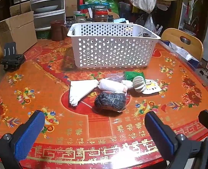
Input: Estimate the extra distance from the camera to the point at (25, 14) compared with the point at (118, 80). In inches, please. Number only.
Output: 2.8
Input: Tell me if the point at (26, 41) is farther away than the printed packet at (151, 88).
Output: Yep.
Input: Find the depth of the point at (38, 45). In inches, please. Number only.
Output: 22.1
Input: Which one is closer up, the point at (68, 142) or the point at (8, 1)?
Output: point at (68, 142)
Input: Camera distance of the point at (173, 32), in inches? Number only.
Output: 30.3
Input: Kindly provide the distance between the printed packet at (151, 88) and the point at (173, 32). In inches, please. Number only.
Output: 29.6
